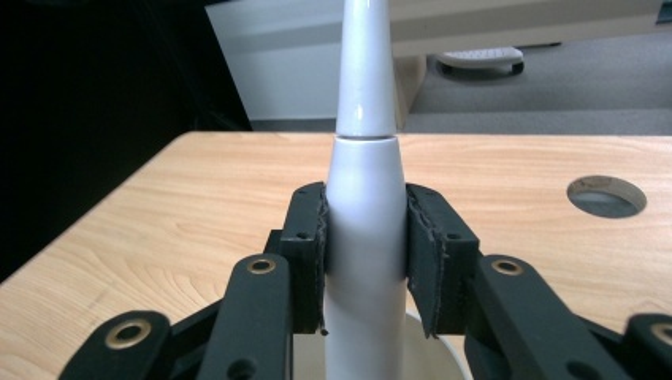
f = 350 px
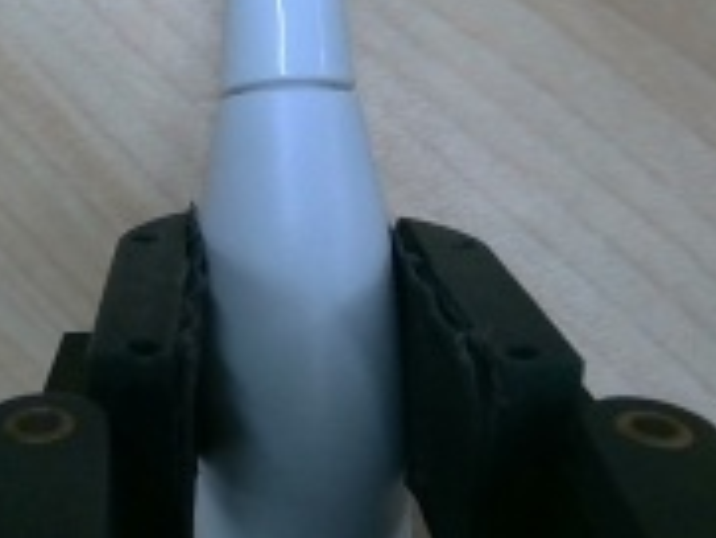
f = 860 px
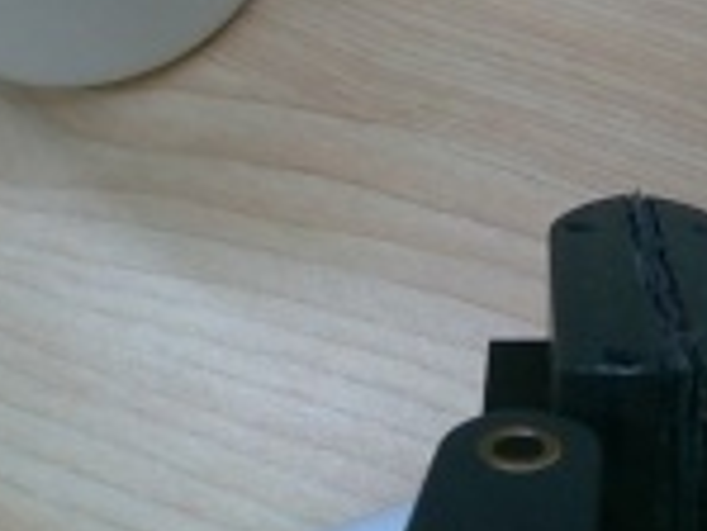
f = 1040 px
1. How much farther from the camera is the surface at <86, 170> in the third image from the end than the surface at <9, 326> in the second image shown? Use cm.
108 centimeters.
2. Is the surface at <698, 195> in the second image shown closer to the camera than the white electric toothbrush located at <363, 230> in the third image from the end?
Nope.
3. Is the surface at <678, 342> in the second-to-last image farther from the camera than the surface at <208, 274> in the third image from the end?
Nope.
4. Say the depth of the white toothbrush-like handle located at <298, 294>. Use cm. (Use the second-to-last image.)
~9 centimeters.
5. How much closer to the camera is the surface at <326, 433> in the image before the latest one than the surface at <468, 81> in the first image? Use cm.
151 centimeters.
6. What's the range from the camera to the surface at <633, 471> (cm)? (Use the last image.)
~8 centimeters.
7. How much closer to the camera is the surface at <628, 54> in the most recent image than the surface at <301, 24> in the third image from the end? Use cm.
114 centimeters.
